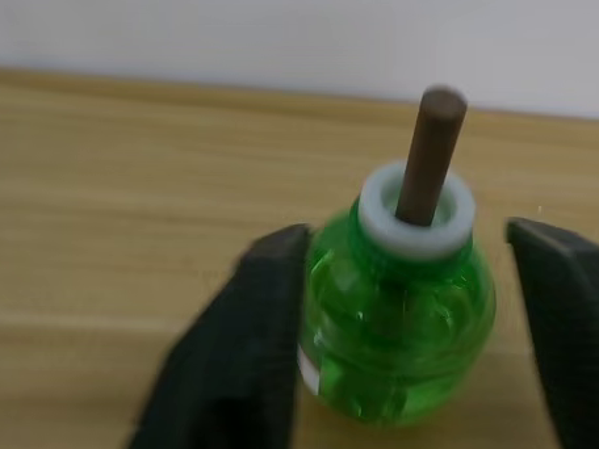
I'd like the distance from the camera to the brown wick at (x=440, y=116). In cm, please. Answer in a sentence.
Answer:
From where the picture was taken, the brown wick at (x=440, y=116) is about 7.2 centimetres away.
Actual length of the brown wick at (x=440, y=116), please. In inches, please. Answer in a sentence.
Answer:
The physical length of the brown wick at (x=440, y=116) comes to roughly 0.9 inches.
